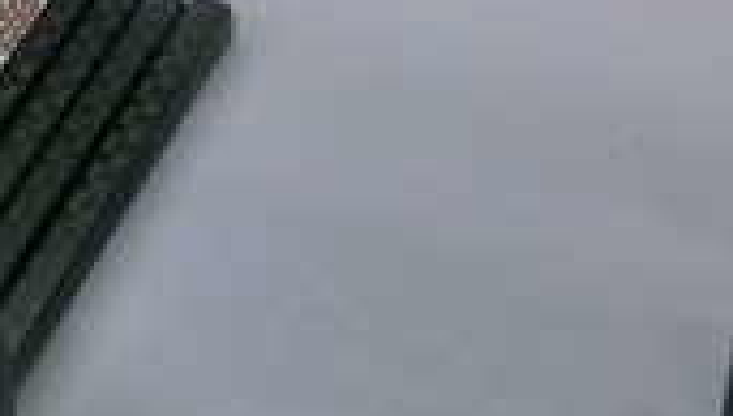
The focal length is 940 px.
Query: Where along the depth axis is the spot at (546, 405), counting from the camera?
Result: 0.109m
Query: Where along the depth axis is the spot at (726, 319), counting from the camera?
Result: 0.117m
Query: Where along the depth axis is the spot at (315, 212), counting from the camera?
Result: 0.123m
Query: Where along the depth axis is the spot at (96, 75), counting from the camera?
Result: 0.127m
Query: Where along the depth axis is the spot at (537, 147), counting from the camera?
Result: 0.131m
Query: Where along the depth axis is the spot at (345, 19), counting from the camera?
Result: 0.143m
